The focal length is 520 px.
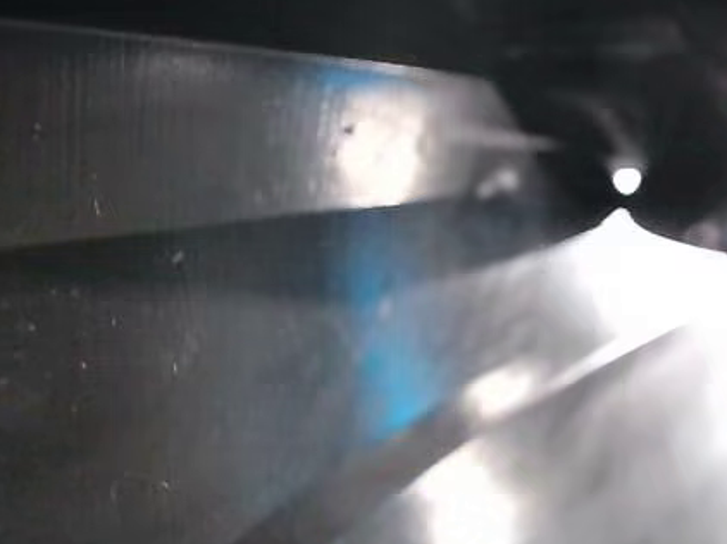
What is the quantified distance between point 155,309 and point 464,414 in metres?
0.051

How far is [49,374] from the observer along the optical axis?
0.208 ft

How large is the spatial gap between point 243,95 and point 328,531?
0.202 ft

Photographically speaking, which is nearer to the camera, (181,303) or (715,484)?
(181,303)

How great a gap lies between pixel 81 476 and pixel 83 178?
0.111ft

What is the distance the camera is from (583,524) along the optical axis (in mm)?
99

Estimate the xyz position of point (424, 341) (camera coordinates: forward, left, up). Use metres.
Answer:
(0.088, -0.011, -0.012)

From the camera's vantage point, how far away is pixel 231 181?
0.245 feet

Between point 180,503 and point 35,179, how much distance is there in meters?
0.041

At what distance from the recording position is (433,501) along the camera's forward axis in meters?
0.083

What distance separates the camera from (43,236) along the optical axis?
0.064m

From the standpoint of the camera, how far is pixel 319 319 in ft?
0.263

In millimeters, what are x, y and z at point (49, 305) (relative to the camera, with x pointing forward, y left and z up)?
(64, 34, -4)

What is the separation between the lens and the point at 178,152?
2.82 inches

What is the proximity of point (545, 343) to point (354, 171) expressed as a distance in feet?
0.170

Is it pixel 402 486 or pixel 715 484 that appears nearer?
pixel 402 486

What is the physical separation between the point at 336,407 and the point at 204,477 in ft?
0.063

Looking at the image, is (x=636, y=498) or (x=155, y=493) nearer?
(x=155, y=493)

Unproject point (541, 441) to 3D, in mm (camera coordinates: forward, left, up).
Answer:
(97, -35, -33)

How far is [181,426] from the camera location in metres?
0.069

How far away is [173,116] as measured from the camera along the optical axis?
71 mm
